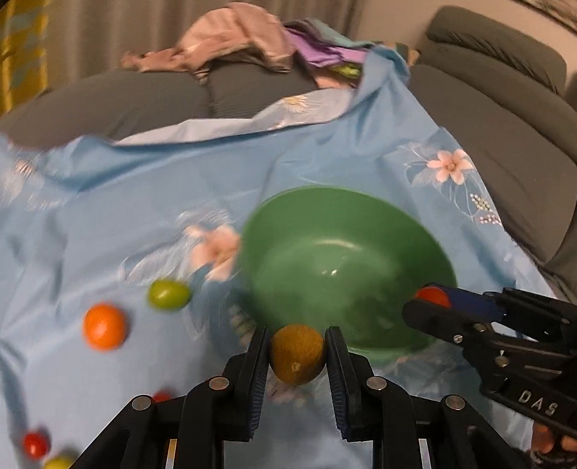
the green fruit at 169,294 further from lens than the yellow-brown fruit at 296,353
Write 1 for yes and 0 for no.
1
depth from camera for the blue flowered cloth at 109,212
I need it in meters. No need to be exact.
about 0.34 m
Roughly how far is the point at 109,271 from the green bowl at 343,255 in the actual scene (meters)? No need to be exact.
about 0.27 m
the camera and the green bowl at 343,255 more than 0.18 m apart? Write 1 for yes and 0 for no.
1
Now determine: the grey sofa at 492,115 or the point at 333,236, which is farther from the camera?
the grey sofa at 492,115
Estimate depth: the point at 141,385. I need it in meters. No need to be exact.
about 0.18 m
How much distance separates the camera from the point at 446,296 (meters)? No need to be exact.
about 0.14 m
